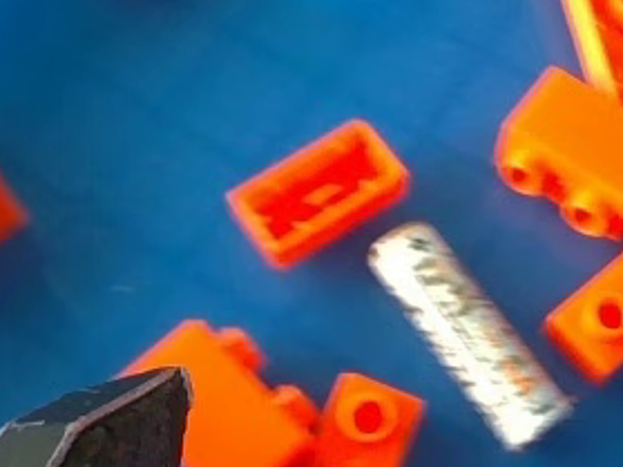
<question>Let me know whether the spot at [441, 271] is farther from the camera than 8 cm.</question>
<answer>Yes</answer>
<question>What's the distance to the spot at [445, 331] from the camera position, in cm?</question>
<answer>15.8 cm</answer>
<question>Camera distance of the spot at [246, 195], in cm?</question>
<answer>17.5 cm</answer>
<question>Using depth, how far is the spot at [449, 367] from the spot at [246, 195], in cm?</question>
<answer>5.1 cm</answer>
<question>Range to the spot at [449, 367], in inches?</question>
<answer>6.5 in</answer>
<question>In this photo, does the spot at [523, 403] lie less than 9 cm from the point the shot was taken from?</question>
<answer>No</answer>
